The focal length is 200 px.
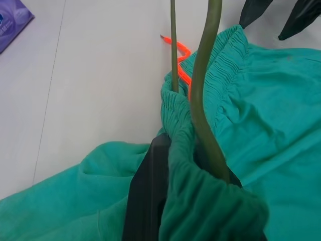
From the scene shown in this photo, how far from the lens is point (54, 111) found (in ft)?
0.83

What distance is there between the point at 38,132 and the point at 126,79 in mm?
128

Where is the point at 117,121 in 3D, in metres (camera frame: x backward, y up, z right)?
(-0.224, 0.000, -0.048)

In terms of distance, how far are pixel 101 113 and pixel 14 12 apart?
0.28 meters

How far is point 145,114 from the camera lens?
0.22m

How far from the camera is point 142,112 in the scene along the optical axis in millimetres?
222

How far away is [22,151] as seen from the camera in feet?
0.78

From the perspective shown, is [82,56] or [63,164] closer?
[63,164]

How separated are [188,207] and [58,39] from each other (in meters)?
0.36

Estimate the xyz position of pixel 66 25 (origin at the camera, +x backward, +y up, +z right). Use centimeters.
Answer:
(-33.8, 16.6, -16.2)

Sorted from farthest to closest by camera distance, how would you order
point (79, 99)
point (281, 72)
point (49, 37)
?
point (49, 37) → point (79, 99) → point (281, 72)

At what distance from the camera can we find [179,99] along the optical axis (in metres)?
0.09

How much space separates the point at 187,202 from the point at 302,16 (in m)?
0.17

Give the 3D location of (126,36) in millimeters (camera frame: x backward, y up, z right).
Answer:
(-286, 122, -48)

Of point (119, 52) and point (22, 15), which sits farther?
point (22, 15)

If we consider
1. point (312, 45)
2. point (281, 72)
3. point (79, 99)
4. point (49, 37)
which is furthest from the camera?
point (49, 37)

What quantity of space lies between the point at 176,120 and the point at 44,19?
40.6 cm

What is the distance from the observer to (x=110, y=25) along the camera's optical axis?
309mm

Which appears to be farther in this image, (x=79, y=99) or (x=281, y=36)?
(x=79, y=99)

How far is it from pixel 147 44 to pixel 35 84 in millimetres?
172

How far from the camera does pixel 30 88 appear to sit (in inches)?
11.21

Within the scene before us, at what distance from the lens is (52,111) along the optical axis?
0.26 m

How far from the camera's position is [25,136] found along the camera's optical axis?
247 millimetres
